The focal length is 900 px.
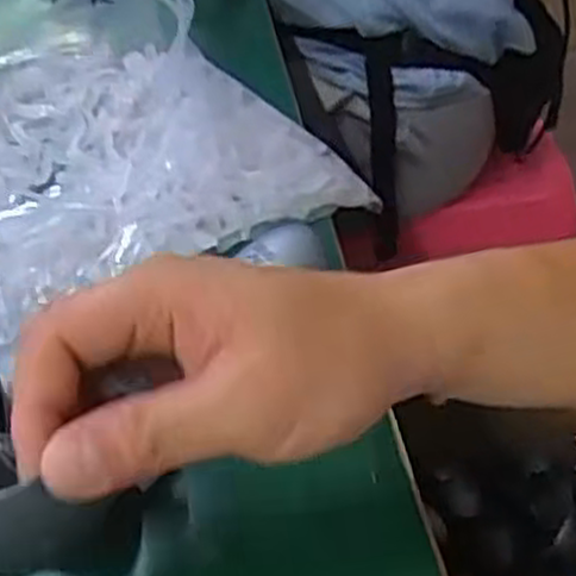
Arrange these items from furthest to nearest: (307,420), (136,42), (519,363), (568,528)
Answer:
(568,528) → (136,42) → (519,363) → (307,420)

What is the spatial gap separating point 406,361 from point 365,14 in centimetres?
58.4

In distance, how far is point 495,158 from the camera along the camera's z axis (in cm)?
102.9

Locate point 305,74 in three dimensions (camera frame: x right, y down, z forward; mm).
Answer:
(14, -190, 857)

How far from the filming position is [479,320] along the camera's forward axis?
32.6 cm

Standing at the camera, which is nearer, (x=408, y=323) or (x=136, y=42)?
(x=408, y=323)

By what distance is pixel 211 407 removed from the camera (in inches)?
10.87

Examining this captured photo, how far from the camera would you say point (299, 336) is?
0.289 meters

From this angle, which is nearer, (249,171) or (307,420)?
(307,420)

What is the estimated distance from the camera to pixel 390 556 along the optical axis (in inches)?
14.06

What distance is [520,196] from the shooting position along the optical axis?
98.1 cm

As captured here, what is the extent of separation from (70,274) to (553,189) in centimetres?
64.2

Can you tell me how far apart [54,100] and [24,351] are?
0.411m

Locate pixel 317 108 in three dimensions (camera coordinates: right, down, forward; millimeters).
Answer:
(25, -160, 859)

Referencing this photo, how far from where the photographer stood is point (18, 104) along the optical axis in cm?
64.7

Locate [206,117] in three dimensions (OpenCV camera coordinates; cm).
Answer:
(-5.3, -10.6, 59.4)

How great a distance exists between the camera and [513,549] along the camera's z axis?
32.18 inches

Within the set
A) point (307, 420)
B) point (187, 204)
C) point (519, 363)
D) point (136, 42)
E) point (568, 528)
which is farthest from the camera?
point (568, 528)

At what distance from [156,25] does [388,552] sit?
0.434 m

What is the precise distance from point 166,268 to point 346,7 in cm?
59.6

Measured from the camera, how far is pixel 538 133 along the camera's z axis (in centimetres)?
102.9

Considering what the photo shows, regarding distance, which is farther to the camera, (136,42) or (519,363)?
(136,42)
